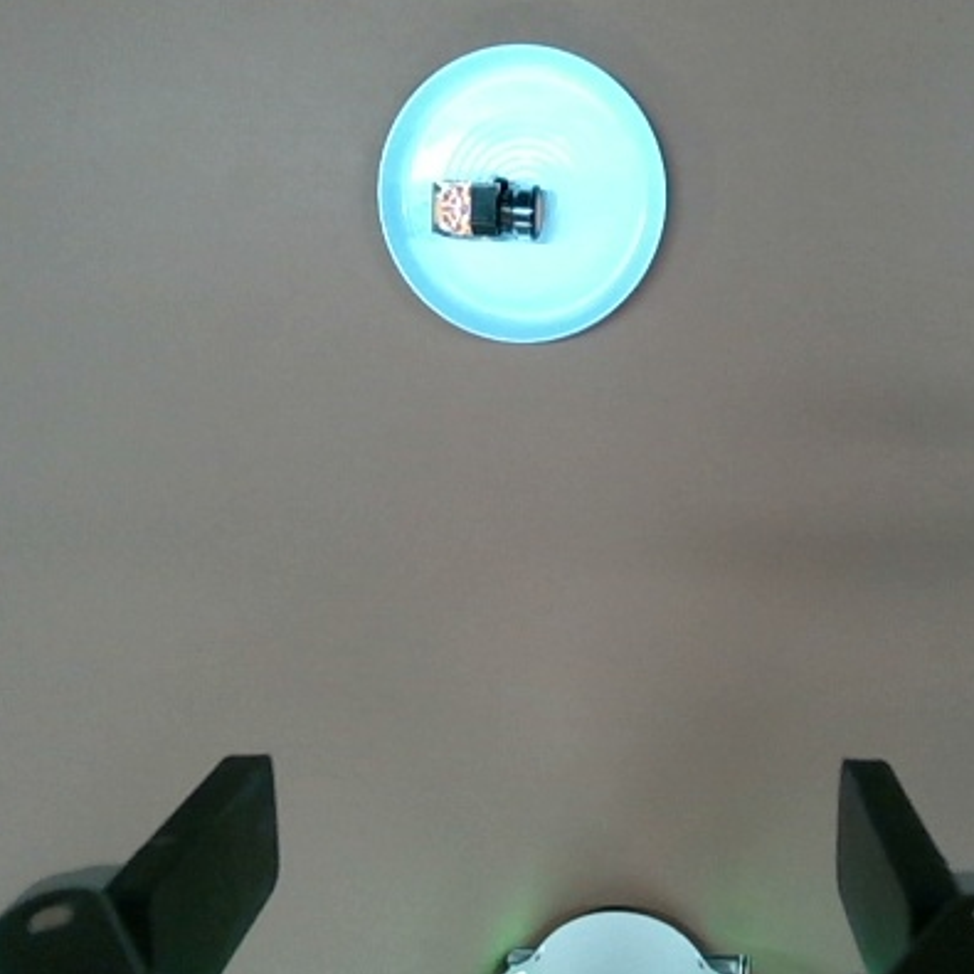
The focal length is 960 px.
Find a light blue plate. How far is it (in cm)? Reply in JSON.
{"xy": [523, 114], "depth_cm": 61.3}
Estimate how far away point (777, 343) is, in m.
0.643
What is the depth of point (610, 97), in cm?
60.1
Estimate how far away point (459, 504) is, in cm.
67.6
